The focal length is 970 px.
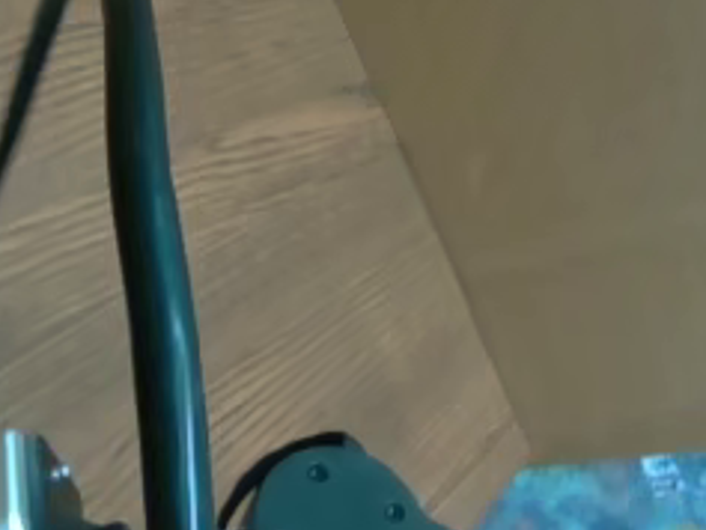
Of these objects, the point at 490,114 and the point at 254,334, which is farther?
the point at 490,114

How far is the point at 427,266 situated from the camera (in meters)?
0.992

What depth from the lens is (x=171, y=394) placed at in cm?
8.3

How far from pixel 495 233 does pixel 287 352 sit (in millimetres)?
298

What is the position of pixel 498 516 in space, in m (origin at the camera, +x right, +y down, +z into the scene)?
(0.159, 0.284, 1.124)

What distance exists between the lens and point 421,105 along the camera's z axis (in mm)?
987

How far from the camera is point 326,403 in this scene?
0.819m

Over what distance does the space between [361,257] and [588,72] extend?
25.7cm

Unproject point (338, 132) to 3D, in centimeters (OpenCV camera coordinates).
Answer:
(-1.8, -12.6, 93.6)

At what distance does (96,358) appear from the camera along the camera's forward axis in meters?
0.642

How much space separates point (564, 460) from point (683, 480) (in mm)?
116

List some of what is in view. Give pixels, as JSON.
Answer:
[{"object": "raised cord", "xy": [153, 334]}]

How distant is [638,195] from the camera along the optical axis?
2.996 ft

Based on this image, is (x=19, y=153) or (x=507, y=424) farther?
(x=507, y=424)

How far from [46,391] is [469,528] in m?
0.480

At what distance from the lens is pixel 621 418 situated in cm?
100.2

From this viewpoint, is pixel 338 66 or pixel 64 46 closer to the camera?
pixel 64 46

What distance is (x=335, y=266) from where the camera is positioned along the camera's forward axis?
2.878ft
